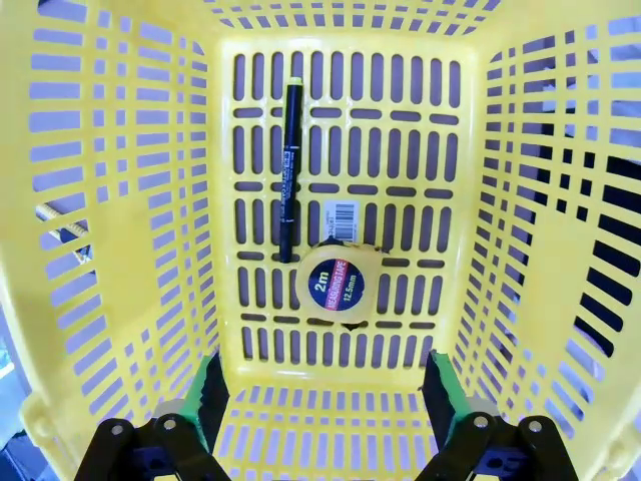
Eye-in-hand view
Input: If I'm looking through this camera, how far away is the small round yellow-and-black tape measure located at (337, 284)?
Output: 252 millimeters
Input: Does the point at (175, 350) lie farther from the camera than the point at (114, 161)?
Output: Yep
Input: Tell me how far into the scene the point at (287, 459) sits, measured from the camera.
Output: 229 millimeters
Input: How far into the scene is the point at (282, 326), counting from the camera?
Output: 291 millimeters
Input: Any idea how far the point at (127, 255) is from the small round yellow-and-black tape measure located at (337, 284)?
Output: 140 millimeters
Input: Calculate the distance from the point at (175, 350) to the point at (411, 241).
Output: 183 millimeters
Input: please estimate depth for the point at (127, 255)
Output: 167 millimeters
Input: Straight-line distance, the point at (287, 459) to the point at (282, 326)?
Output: 107 millimeters
